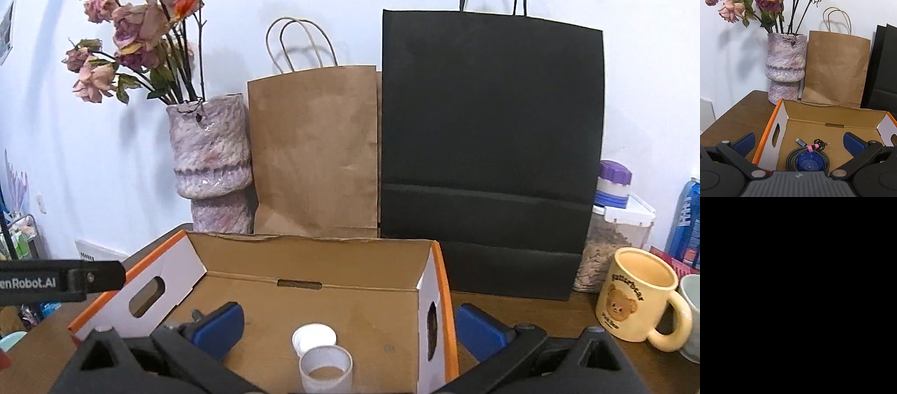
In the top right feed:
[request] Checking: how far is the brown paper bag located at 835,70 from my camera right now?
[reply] Around 42.5 centimeters.
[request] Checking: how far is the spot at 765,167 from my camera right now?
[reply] Around 20.6 centimeters.
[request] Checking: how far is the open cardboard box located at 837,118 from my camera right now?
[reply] Around 39.1 centimeters.
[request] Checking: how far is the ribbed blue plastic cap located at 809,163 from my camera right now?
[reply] Around 25.4 centimeters.
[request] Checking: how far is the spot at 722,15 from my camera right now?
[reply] Around 26.4 centimeters.
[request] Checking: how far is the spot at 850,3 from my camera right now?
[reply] Around 37.3 centimeters.
